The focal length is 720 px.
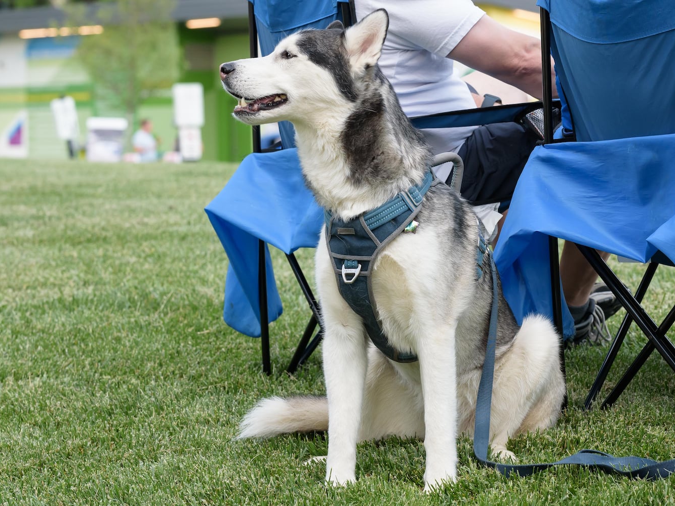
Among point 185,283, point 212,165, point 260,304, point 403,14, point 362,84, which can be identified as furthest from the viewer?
point 212,165

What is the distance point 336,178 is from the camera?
2169mm

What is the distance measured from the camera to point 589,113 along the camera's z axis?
7.99 feet

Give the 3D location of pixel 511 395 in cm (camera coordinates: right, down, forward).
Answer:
(59, 49, 244)

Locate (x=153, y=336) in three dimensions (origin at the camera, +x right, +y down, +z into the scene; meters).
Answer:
(-1.03, 0.47, 4.05)

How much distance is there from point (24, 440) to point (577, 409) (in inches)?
81.4

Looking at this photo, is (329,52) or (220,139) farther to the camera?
(220,139)

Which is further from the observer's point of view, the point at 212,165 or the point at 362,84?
the point at 212,165

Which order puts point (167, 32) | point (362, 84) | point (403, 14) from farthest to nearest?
point (167, 32) → point (403, 14) → point (362, 84)

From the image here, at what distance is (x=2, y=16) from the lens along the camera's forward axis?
31497mm

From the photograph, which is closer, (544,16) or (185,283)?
(544,16)

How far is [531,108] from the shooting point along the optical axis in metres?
2.85

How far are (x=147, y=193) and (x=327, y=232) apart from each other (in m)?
8.84

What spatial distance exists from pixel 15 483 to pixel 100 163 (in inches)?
574

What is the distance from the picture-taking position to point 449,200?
7.41ft

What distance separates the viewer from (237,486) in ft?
7.30

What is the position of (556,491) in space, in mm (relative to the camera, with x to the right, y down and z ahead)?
(622, 676, 2029)

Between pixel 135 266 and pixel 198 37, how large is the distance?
24.7m

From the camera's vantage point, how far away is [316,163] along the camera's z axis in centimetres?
220

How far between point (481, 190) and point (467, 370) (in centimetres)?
91

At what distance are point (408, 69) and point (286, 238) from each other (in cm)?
82

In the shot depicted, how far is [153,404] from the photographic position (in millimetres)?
3052

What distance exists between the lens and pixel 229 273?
130 inches
